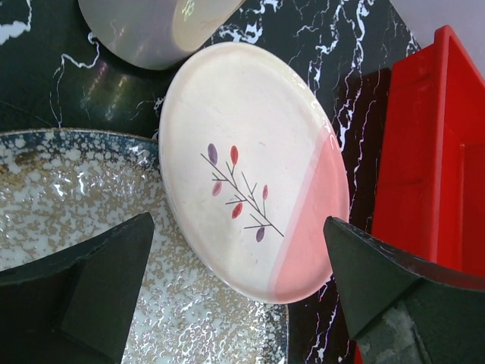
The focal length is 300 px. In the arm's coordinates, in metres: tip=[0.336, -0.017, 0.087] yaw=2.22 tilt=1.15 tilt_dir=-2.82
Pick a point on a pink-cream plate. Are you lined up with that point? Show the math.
Pink-cream plate: at (255, 176)
Spot straight below the gripper: (199, 225)
Error right in the picture ≈ 0.051 m
Error up in the picture ≈ 0.039 m
Picture right, in the arm's axes = (cos(yaw), sin(yaw)) = (cos(2.22), sin(2.22)) = (-0.605, 0.797)
Picture up, in the arm's axes = (-sin(yaw), cos(yaw)) = (-0.797, -0.605)
Move = error right * picture right + error up * picture up = 0.051 * (-0.605, 0.797) + 0.039 * (-0.797, -0.605) = (-0.062, 0.017) m
New position = tip + move = (0.336, -0.017) + (-0.062, 0.017) = (0.274, 0.000) m
Length of the move = sqrt((-0.062)^2 + 0.017^2) = 0.064 m
Lined up (within 0.02 m)? 0.064 >= 0.02, so no
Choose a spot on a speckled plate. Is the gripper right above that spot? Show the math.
Speckled plate: at (73, 183)
Spot straight below the gripper: (199, 225)
Error right in the picture ≈ -0.069 m
Error up in the picture ≈ 0.021 m
Picture right, in the arm's axes = (cos(yaw), sin(yaw)) = (cos(2.22), sin(2.22)) = (-0.605, 0.797)
Picture up, in the arm's axes = (-sin(yaw), cos(yaw)) = (-0.797, -0.605)
Move = error right * picture right + error up * picture up = -0.069 * (-0.605, 0.797) + 0.021 * (-0.797, -0.605) = (0.025, -0.068) m
New position = tip + move = (0.336, -0.017) + (0.025, -0.068) = (0.361, -0.085) m
Length of the move = sqrt(0.025^2 + (-0.068)^2) = 0.072 m
Lined up (within 0.02 m)? 0.072 >= 0.02, so no
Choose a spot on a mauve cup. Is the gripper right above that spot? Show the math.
Mauve cup: at (152, 34)
Spot straight below the gripper: (199, 225)
Error right in the picture ≈ -0.042 m
Error up in the picture ≈ 0.107 m
Picture right, in the arm's axes = (cos(yaw), sin(yaw)) = (cos(2.22), sin(2.22)) = (-0.605, 0.797)
Picture up, in the arm's axes = (-sin(yaw), cos(yaw)) = (-0.797, -0.605)
Move = error right * picture right + error up * picture up = -0.042 * (-0.605, 0.797) + 0.107 * (-0.797, -0.605) = (-0.060, -0.098) m
New position = tip + move = (0.336, -0.017) + (-0.060, -0.098) = (0.276, -0.115) m
Length of the move = sqrt((-0.060)^2 + (-0.098)^2) = 0.115 m
Lined up (within 0.02 m)? 0.115 >= 0.02, so no
